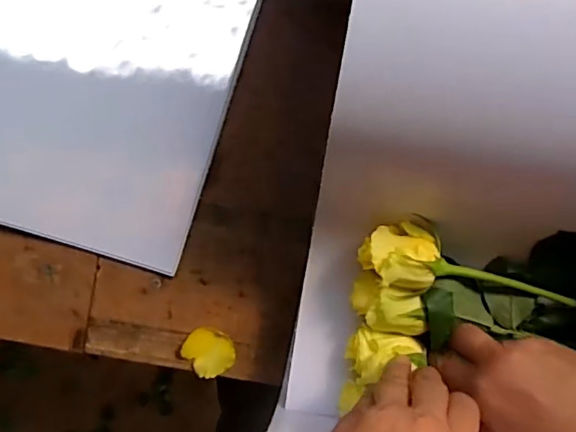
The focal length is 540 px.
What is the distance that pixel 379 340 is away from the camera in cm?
33.4

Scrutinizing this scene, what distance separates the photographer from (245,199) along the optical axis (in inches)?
16.65

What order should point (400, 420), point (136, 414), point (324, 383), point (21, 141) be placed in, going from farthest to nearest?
point (136, 414) → point (21, 141) → point (324, 383) → point (400, 420)

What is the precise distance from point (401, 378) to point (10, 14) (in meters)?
0.375

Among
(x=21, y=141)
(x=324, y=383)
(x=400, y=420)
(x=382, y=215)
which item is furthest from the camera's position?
(x=21, y=141)

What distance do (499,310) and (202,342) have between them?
216 millimetres

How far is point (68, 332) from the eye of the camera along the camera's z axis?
1.391 feet

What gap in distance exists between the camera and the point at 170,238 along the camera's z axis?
421mm

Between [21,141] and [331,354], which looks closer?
[331,354]

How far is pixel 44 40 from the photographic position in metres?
0.412

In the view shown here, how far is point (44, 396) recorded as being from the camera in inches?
52.23

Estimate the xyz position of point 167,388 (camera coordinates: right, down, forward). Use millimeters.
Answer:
(-279, 400, 1265)

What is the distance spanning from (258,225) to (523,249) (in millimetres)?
191

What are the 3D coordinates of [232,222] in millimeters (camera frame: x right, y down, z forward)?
(-43, 5, 422)

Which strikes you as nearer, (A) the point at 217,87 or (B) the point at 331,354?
(B) the point at 331,354

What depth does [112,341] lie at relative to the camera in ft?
1.398

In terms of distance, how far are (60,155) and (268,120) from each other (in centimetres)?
16.1

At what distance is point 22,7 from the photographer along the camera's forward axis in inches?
16.07

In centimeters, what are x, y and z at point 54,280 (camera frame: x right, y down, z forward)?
(-18.2, 5.1, 42.6)

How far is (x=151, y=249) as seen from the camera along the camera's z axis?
42.1cm

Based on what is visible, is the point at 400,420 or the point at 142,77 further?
the point at 142,77

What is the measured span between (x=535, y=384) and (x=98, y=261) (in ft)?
1.032

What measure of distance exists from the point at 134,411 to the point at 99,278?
96.1cm
